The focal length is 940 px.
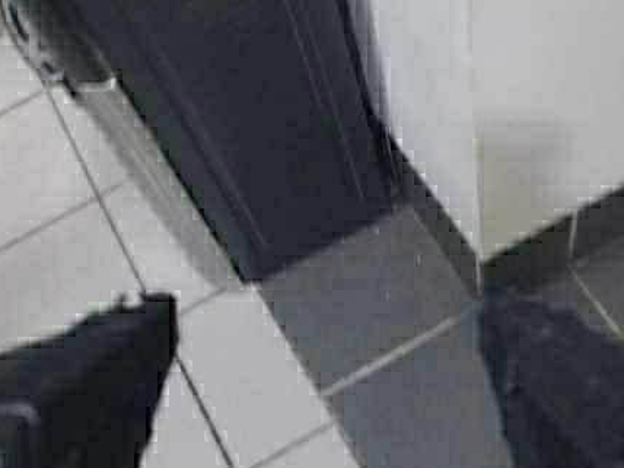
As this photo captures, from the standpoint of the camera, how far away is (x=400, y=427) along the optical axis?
4.096ft

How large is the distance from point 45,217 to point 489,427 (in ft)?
2.635

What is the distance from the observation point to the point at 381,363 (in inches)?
51.00

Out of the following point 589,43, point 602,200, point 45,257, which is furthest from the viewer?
point 45,257

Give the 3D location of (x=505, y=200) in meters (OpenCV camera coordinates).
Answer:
(0.214, -0.037, 1.041)

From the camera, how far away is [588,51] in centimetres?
87.4

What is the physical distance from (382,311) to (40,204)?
2.050ft

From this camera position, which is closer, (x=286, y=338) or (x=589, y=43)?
(x=589, y=43)

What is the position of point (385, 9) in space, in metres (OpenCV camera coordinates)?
(0.072, -0.221, 0.931)

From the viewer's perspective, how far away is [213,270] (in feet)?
4.389

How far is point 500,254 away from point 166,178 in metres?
0.416

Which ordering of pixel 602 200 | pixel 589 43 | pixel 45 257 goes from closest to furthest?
1. pixel 589 43
2. pixel 602 200
3. pixel 45 257

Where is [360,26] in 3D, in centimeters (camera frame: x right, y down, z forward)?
(5.5, -23.2, 106.3)

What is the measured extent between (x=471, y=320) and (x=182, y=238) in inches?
15.98

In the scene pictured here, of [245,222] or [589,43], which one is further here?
[245,222]

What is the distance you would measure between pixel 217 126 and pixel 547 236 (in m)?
0.431

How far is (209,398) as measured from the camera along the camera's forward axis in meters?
1.330

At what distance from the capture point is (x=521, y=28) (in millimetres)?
799

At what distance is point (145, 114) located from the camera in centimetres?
102.0

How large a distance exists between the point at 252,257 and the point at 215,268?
0.185 ft

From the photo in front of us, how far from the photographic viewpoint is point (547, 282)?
1.293 metres

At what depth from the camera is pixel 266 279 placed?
139.6 cm

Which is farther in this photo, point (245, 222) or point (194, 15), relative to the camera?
point (245, 222)
